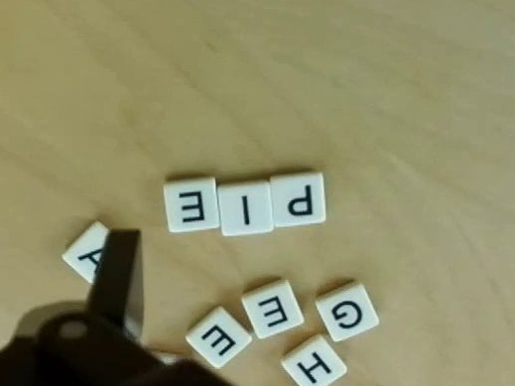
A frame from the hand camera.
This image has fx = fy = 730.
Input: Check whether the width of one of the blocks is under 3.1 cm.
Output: yes
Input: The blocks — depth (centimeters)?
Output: Judging by eye, the blocks are 26.9 cm from the camera.
